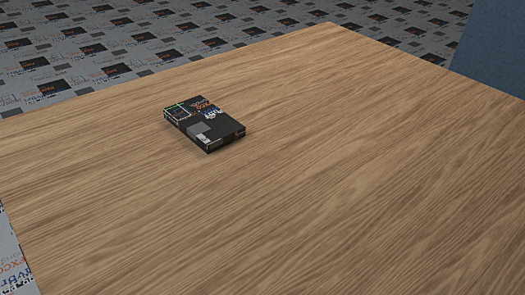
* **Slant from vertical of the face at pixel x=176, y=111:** 90°
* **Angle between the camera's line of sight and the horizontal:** 39°
